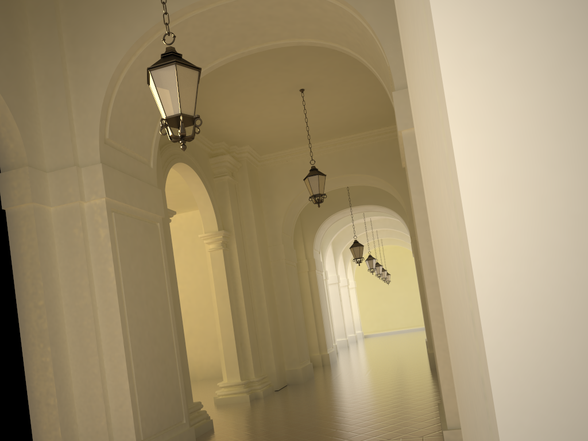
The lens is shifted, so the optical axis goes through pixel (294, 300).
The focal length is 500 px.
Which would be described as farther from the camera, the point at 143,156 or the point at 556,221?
the point at 143,156

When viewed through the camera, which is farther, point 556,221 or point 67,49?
point 67,49

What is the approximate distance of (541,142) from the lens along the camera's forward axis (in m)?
0.85

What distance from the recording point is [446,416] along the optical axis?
17.0 ft

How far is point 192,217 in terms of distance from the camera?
788 inches

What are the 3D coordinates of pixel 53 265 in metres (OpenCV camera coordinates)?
(-2.93, -0.44, 6.12)

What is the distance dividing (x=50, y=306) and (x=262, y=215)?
907 centimetres

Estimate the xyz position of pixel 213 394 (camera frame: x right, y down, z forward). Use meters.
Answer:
(-2.34, 2.73, 14.68)

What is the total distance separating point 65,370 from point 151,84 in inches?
141

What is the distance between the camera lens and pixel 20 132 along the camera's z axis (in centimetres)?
592

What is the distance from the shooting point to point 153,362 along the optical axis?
22.0ft

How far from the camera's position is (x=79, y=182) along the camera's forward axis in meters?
6.13

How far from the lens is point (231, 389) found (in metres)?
12.4

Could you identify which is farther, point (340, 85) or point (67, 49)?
point (340, 85)

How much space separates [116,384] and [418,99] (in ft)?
17.8

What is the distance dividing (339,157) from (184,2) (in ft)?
28.0

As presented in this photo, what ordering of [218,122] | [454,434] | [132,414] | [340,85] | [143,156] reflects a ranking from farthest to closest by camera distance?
[218,122] → [340,85] → [143,156] → [132,414] → [454,434]

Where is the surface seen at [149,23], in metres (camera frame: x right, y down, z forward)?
(-1.74, -3.34, 6.05)

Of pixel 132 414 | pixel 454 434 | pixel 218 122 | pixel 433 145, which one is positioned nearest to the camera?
pixel 433 145

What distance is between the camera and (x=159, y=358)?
270 inches

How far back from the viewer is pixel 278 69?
969cm

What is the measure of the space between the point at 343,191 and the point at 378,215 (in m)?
5.31

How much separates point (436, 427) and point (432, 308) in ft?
8.33
